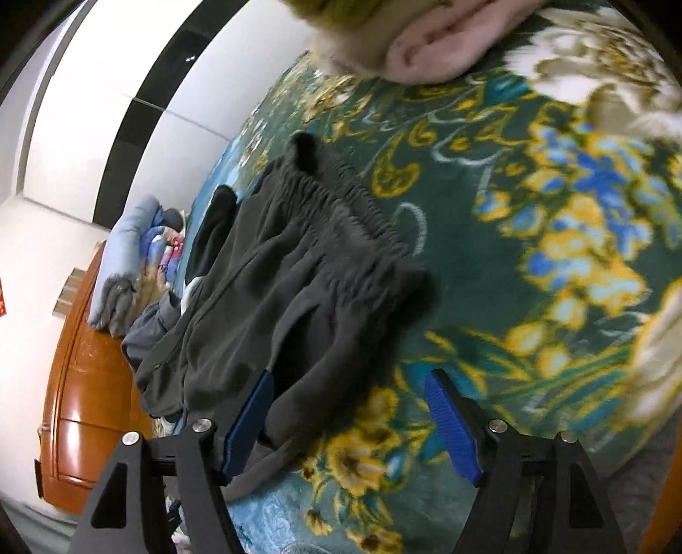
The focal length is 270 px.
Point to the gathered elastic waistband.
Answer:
[354,213]

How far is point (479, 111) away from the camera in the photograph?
14.1cm

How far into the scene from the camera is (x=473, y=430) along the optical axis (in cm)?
6.4

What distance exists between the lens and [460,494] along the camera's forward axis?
82 mm

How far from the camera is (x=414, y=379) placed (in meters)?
0.127

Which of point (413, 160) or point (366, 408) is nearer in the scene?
point (366, 408)

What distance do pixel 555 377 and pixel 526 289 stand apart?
41 mm

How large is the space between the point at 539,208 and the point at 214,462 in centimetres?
16.4

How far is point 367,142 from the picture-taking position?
0.230 m

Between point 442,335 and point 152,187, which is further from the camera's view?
point 152,187

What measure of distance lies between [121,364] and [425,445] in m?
1.485

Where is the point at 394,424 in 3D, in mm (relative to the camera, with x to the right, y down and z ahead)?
(29, 78, 125)

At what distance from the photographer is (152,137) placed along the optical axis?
1214 mm

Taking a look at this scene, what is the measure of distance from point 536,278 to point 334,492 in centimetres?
17.4

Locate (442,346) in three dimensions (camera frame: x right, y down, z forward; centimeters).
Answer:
(5.0, 3.4, 12.2)

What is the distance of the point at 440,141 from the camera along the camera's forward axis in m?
0.162

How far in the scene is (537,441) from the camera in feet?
0.181

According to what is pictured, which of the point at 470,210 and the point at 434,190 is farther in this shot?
the point at 434,190
